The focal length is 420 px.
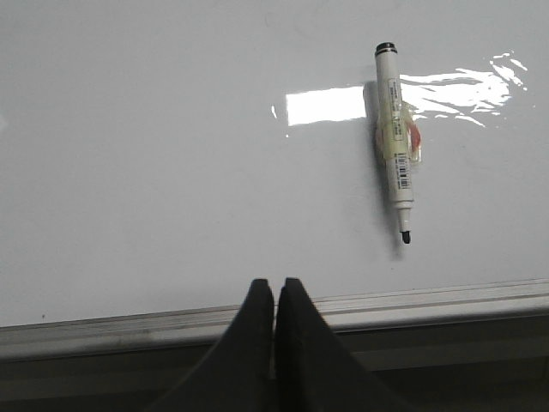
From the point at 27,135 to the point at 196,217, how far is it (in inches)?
5.56

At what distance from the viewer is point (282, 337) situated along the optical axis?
9.2 cm

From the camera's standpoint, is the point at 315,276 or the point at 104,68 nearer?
the point at 315,276

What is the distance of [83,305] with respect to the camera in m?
0.275

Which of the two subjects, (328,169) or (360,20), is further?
(360,20)

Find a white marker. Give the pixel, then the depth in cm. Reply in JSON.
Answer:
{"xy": [394, 142], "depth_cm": 27.9}

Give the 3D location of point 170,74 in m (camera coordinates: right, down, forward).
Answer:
(-0.080, -0.088, 0.325)

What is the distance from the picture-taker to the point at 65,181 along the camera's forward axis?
30.0 cm

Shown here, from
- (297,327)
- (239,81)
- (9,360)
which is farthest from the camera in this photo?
(239,81)

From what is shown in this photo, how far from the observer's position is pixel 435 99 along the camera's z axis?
311mm

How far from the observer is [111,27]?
339mm

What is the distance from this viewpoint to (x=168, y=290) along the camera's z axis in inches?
10.86

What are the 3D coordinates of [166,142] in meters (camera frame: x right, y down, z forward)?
(-0.079, -0.034, 0.308)

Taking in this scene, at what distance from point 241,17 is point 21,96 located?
0.583ft

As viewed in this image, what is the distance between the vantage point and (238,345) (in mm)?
79

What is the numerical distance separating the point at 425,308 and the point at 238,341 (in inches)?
8.54

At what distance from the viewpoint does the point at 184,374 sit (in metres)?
0.273

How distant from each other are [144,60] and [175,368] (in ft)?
0.736
